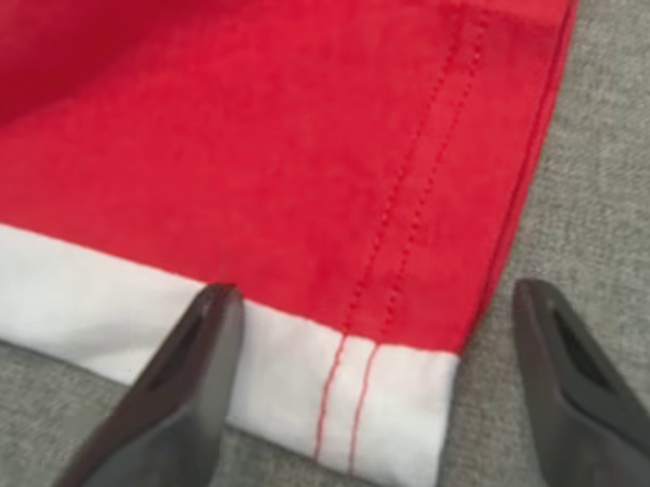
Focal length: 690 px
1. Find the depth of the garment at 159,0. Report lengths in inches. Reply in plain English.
The camera sees the garment at 159,0 at a depth of 4.8 inches.
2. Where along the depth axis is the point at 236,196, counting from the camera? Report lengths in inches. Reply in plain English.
The point at 236,196 appears at a camera distance of 4.4 inches.
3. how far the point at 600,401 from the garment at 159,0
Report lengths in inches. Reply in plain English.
The segment joining the point at 600,401 and the garment at 159,0 has a length of 3.8 inches.
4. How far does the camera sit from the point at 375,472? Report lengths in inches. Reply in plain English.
The distance between the lens and the point at 375,472 is 3.6 inches.
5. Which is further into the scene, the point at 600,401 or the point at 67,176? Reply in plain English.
Of the pair the point at 600,401 and the point at 67,176, the one farther out is the point at 67,176.
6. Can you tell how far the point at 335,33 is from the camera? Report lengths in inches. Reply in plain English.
Measured from the camera, the point at 335,33 is 4.9 inches away.
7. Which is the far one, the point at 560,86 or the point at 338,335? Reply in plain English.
Comparing the point at 560,86 with the point at 338,335, the object at greater depth is the point at 560,86.
